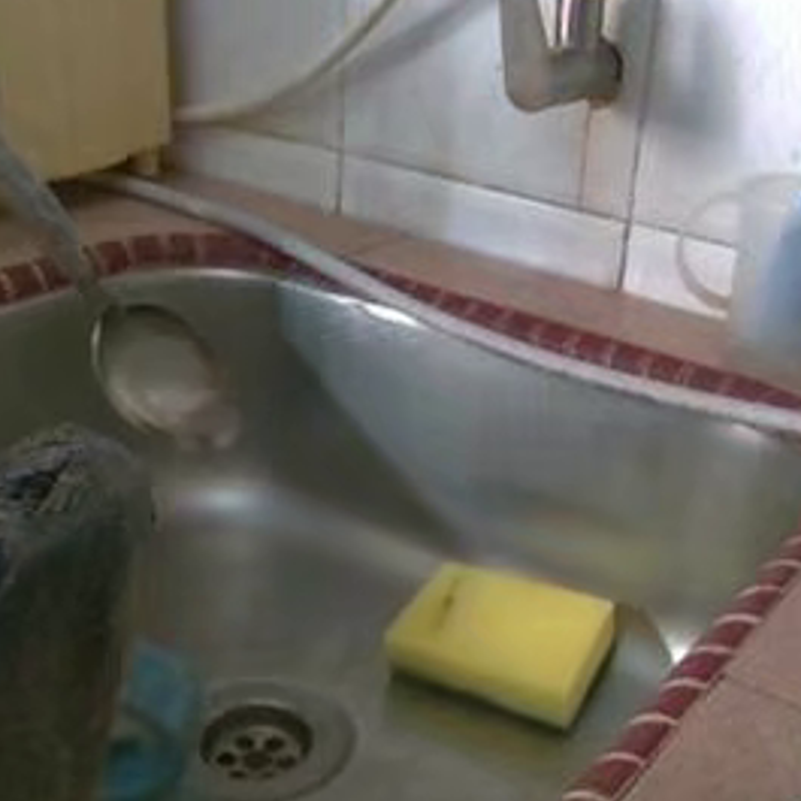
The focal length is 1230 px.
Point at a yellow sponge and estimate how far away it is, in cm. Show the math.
Pixel: (515, 642)
Edge pixels: (408, 601), (595, 669)
Apparent size = √((595 - 408)² + (669 - 601)²) = 199 px
Real size ≈ 9.6 cm
Distance from the camera = focal length · real size / apparent size = 1230 · 9.6 / 199 = 59.3 cm
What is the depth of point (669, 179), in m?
0.596
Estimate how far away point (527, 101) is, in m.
0.549
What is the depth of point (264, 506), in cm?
68.0
